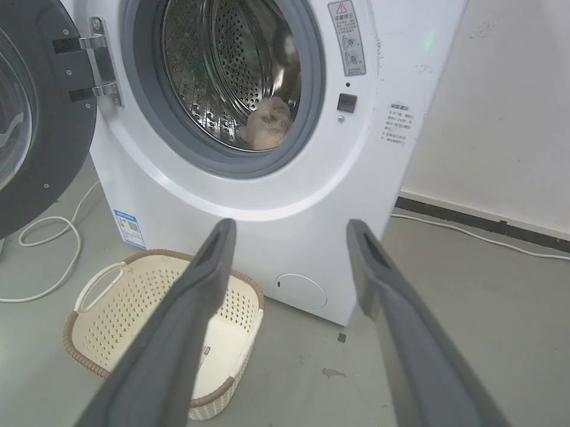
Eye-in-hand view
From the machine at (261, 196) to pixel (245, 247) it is 12.7 cm.
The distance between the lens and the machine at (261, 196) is 51.3 cm.
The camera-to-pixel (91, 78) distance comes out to 46.0 cm.
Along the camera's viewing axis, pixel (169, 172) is 56.8 cm out.
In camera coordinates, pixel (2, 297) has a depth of 64.2 cm.
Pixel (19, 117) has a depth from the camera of 35.6 cm.
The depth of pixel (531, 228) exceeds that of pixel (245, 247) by 28.4 cm.
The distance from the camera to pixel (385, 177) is 39.2 cm.
